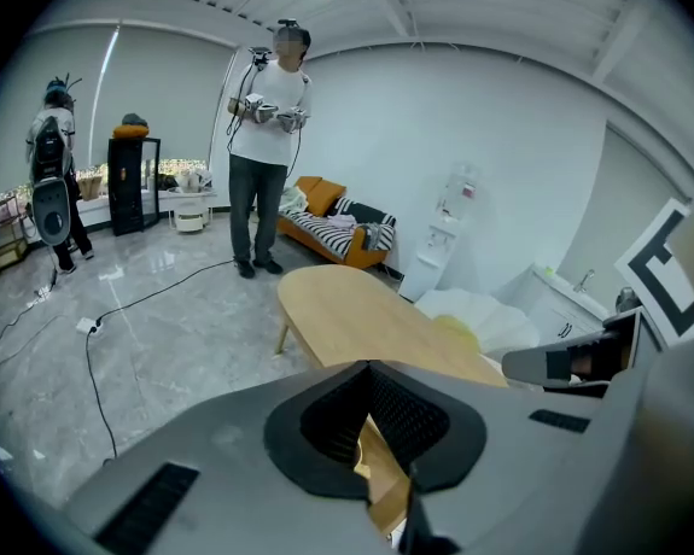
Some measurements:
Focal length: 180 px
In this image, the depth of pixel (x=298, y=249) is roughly 202 cm.
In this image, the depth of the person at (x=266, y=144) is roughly 100 cm.
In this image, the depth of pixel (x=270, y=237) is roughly 139 cm.
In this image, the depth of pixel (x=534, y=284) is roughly 103 cm.
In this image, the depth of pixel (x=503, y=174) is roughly 110 cm.
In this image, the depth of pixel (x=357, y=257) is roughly 149 cm.
